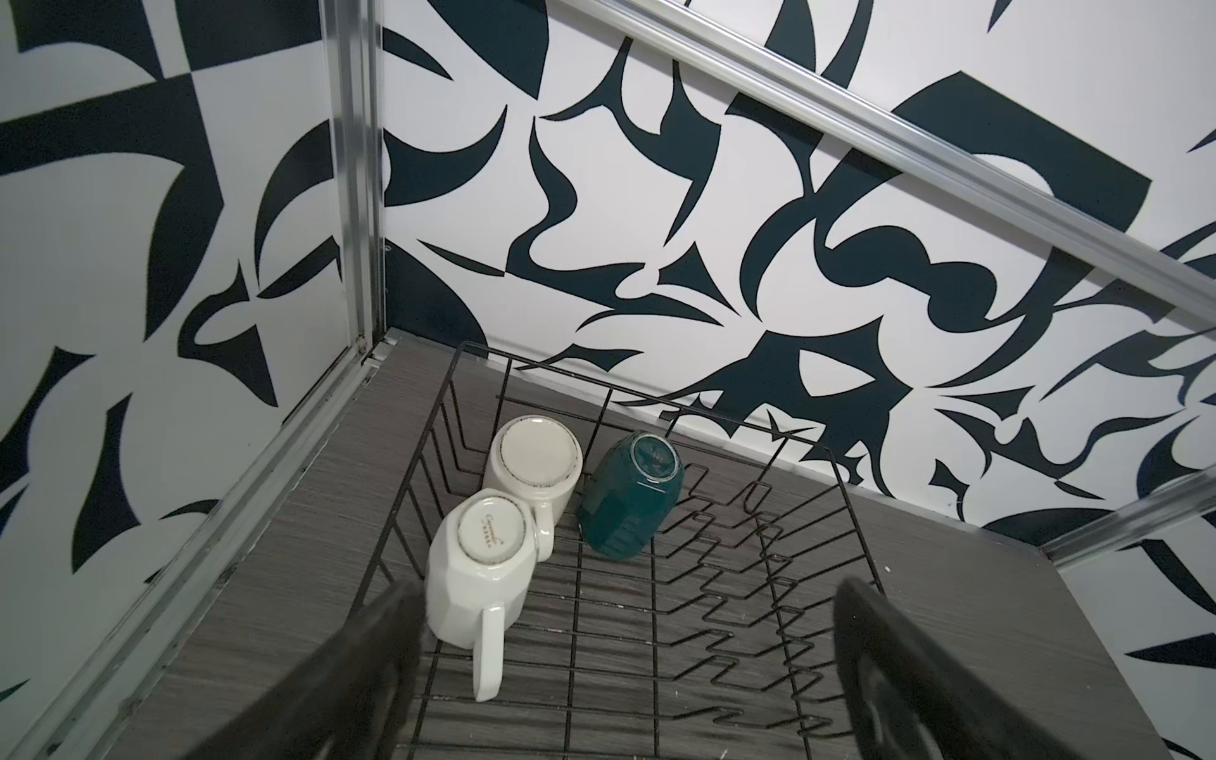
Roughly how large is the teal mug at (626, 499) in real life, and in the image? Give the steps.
True size ≈ 13.0 cm
Edges: (592, 548), (668, 440)
Apparent size = √((668 − 592)² + (548 − 440)²) = 132 px
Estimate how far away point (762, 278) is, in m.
0.500
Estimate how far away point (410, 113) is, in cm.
40.9
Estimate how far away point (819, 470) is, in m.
0.664
